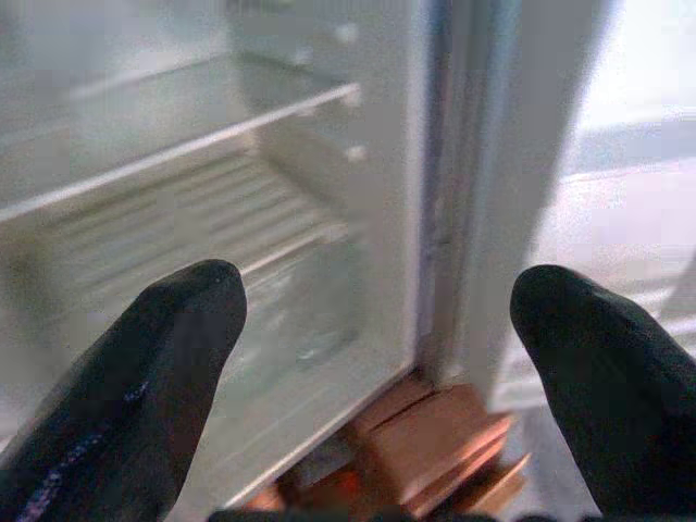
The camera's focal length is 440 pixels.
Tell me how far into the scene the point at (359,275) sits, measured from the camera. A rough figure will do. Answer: 625 millimetres.
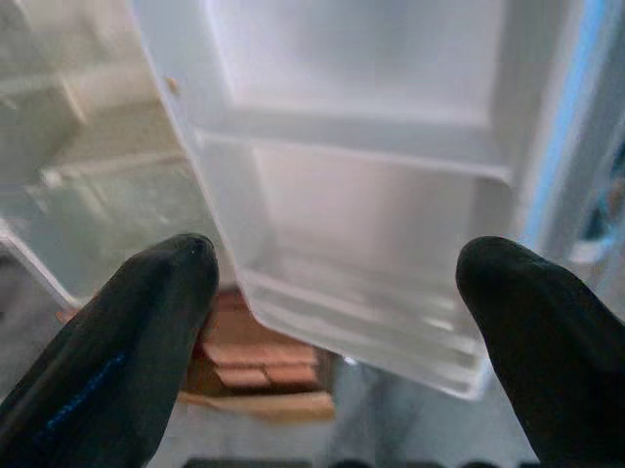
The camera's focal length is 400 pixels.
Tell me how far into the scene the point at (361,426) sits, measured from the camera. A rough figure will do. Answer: 806 millimetres.
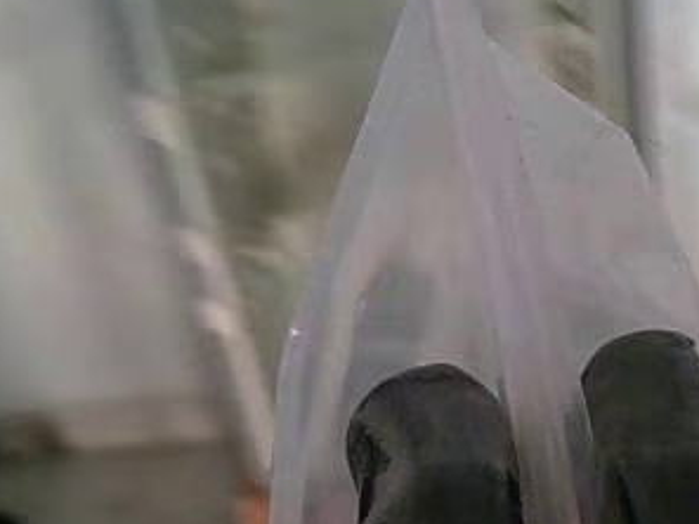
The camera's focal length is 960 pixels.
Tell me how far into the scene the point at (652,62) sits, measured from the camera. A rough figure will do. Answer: 725 millimetres.
